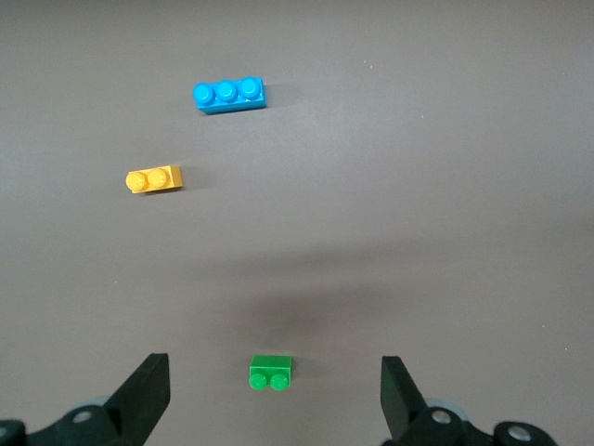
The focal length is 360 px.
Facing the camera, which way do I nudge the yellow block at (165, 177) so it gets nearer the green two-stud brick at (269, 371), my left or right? left
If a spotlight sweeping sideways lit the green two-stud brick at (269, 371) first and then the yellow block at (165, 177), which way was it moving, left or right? left
